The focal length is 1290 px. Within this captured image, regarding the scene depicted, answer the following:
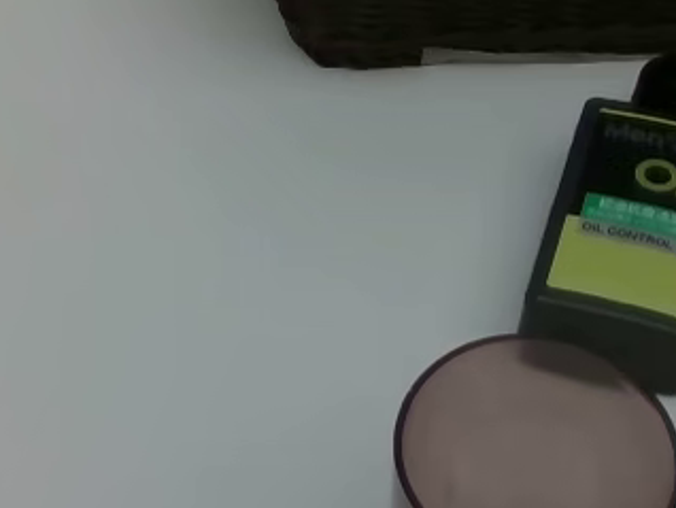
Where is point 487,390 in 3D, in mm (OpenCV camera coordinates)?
(39, 36, 335)

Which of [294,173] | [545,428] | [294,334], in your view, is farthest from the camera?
[294,173]

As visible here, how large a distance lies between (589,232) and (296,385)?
11.2cm

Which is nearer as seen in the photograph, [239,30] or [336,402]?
[336,402]

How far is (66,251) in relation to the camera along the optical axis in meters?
0.478

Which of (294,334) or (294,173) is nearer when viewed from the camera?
(294,334)

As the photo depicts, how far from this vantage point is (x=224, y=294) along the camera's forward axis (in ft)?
1.530

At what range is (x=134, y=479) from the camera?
417mm

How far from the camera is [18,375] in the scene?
442mm

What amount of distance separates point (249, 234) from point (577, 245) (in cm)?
12.5

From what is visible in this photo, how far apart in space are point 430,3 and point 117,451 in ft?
0.710

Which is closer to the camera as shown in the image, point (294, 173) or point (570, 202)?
point (570, 202)

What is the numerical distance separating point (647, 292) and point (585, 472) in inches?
3.67

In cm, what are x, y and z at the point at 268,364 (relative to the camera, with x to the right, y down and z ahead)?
(-2.4, 3.8, 44.7)

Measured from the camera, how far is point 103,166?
0.505 metres

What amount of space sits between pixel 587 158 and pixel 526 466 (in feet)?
0.461

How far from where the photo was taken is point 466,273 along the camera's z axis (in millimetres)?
475

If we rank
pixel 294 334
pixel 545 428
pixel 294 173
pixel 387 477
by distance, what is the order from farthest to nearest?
pixel 294 173
pixel 294 334
pixel 387 477
pixel 545 428

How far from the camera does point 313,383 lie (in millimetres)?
442

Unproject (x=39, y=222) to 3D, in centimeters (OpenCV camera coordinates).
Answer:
(-11.2, -1.2, 48.7)

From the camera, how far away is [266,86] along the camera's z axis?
0.537 meters

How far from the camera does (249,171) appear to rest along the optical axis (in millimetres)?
506

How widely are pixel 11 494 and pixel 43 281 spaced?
0.088m
